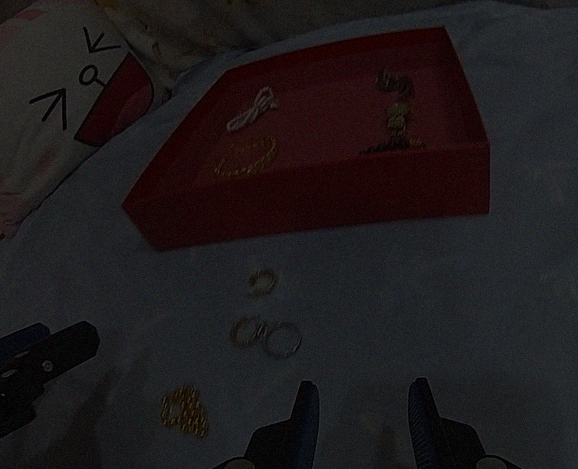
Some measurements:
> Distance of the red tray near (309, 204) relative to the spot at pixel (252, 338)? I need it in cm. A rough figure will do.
Estimated: 8 centimeters.
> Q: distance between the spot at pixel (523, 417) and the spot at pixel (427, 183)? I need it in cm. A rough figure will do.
Just about 13 centimeters.
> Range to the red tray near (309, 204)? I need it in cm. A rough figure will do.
The depth is 24 centimeters.
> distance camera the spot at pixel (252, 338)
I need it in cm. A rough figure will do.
It's about 21 centimeters away.
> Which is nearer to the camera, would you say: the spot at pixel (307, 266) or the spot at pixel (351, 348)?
The spot at pixel (351, 348) is closest.
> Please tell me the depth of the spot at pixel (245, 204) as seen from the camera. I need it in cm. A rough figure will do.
That's 25 centimeters.
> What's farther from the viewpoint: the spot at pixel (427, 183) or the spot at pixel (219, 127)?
That's the spot at pixel (219, 127).
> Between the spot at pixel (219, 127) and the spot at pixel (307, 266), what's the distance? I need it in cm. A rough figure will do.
They're about 23 centimeters apart.
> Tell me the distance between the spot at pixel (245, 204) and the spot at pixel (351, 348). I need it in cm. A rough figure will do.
Around 11 centimeters.
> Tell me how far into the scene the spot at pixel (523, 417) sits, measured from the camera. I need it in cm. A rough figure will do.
The camera is 13 centimeters from the spot at pixel (523, 417).
